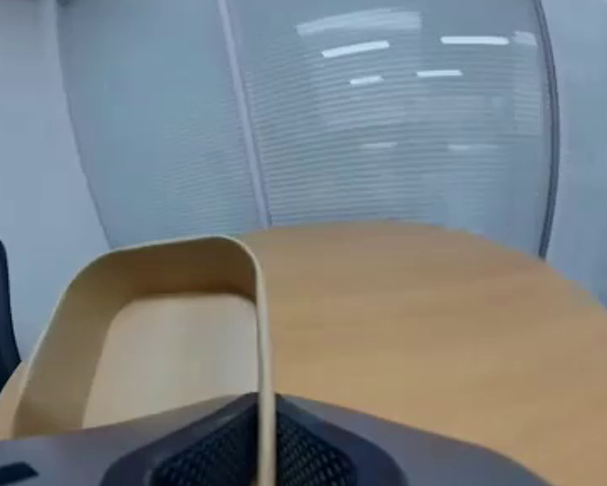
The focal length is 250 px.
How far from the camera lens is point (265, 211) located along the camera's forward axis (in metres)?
1.02

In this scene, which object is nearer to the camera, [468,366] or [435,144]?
[468,366]

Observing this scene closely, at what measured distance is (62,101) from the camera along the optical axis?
1.06m

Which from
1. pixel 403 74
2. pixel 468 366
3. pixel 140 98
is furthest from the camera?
pixel 140 98

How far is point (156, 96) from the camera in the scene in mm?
957

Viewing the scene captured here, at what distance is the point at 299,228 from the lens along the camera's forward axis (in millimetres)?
814

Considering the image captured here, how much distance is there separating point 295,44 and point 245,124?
1.118 ft

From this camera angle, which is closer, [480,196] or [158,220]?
[480,196]

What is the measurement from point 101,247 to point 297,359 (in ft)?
5.42

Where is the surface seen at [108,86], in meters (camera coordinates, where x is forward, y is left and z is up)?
(0.986, 0.962, 0.847)

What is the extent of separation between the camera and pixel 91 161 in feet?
3.84

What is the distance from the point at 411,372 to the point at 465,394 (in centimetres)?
5.6

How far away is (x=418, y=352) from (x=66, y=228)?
5.791 feet

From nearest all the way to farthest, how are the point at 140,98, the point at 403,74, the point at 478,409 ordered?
the point at 478,409, the point at 403,74, the point at 140,98

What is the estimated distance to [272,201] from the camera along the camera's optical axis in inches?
39.61

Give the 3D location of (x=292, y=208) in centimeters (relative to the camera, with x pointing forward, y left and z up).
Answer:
(99.7, 4.1, 13.6)

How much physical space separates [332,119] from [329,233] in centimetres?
42.3

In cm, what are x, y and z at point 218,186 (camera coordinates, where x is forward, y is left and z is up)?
(103.7, 35.5, 24.5)

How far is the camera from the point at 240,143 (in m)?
0.95

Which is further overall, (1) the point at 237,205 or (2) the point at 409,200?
(1) the point at 237,205

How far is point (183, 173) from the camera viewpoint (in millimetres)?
1056

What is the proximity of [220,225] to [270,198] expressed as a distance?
0.910 ft

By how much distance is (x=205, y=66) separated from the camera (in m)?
0.87
